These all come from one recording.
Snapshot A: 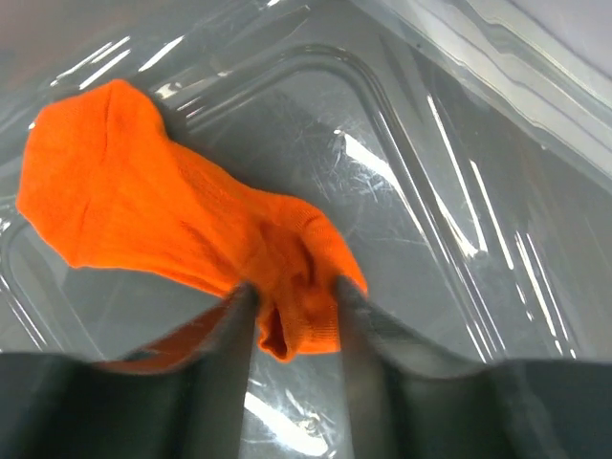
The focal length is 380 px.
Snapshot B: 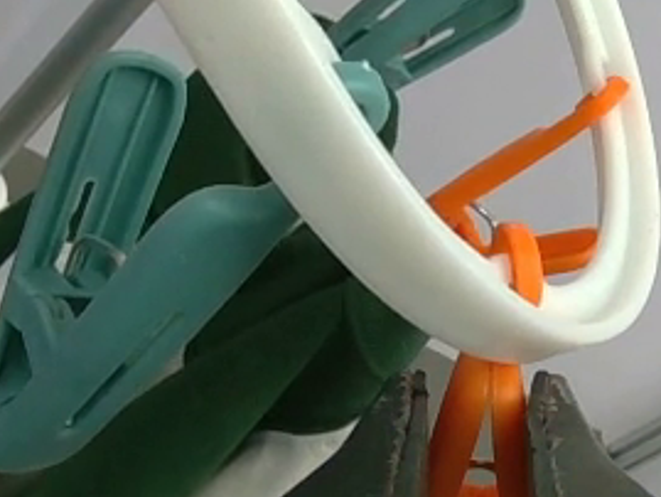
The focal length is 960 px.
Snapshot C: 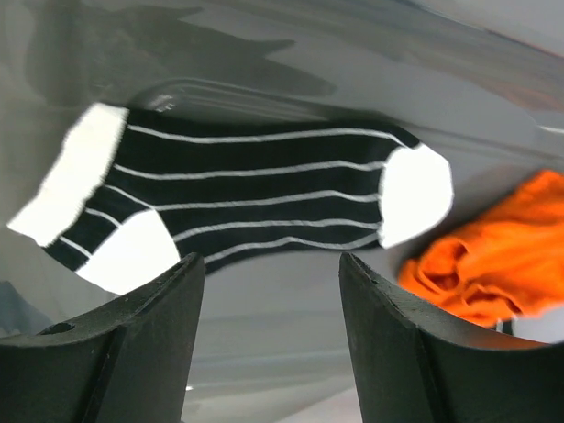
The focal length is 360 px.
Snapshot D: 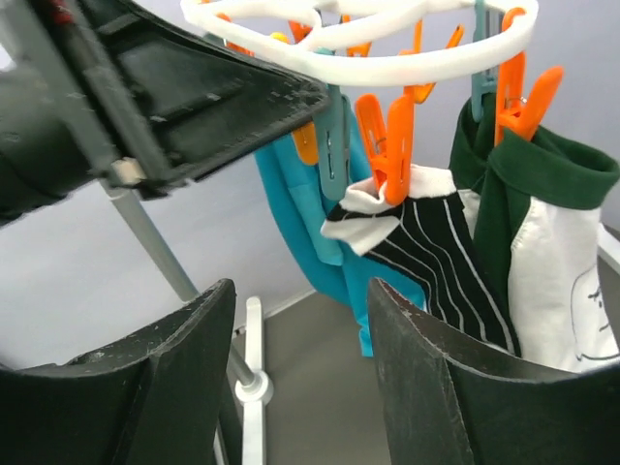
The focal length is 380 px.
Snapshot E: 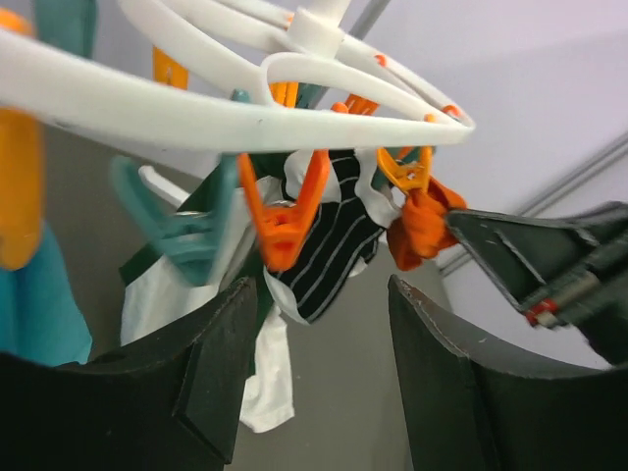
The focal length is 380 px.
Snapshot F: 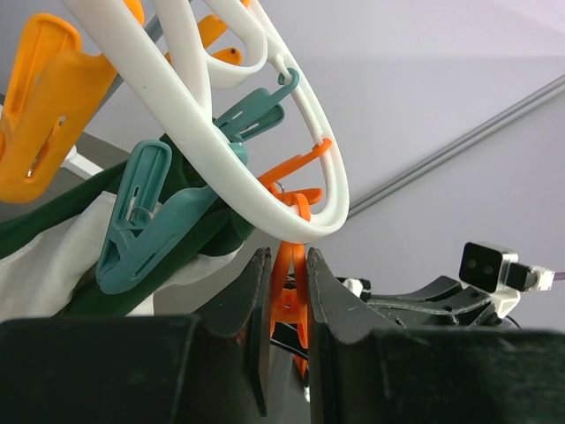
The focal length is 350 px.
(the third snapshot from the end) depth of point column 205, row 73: 6.2 inches
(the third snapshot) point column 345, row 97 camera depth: 6.6 inches
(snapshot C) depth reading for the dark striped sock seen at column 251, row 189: 7.0 inches
